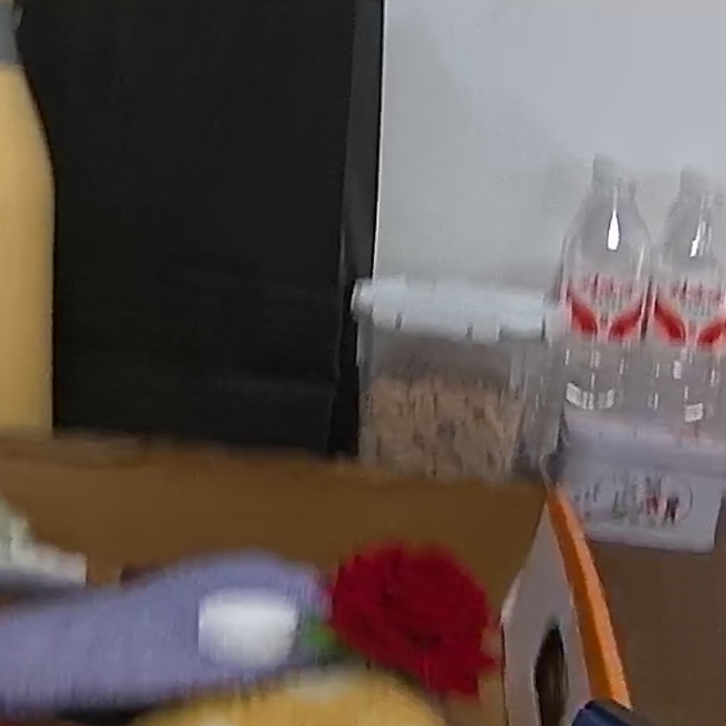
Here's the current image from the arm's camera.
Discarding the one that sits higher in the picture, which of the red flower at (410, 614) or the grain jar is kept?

the red flower

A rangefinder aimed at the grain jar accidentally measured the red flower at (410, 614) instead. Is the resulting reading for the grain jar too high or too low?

too low

